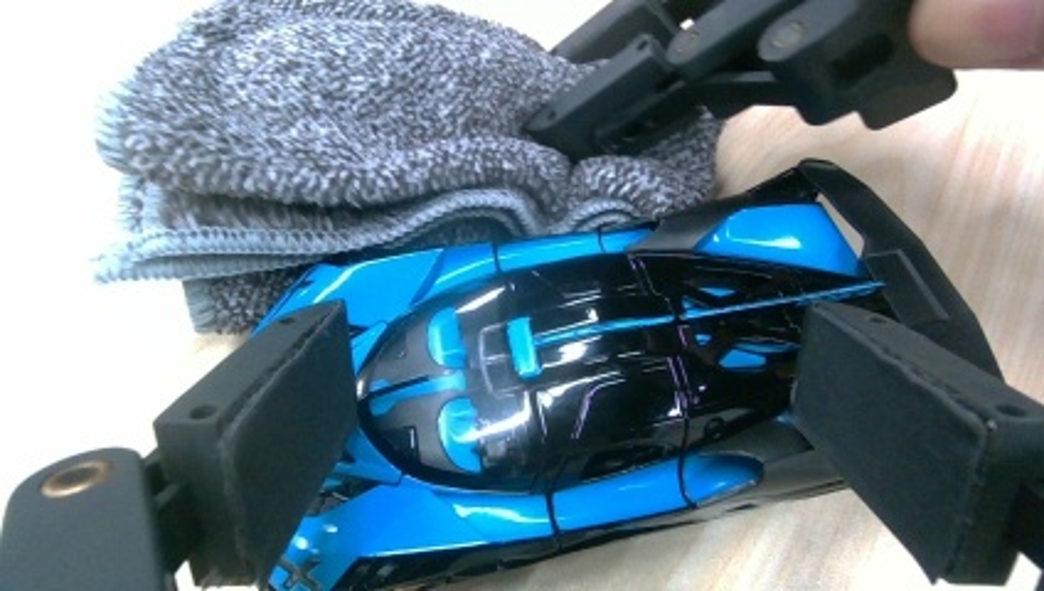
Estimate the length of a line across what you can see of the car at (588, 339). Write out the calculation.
True size: about 6.2 cm
Endpoints: (566, 234), (630, 533)
Size in the image = sqrt((630 - 566)^2 + (533 - 234)^2) = 306 px
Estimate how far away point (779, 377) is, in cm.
10.1
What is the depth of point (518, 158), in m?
0.123
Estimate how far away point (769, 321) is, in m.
0.105
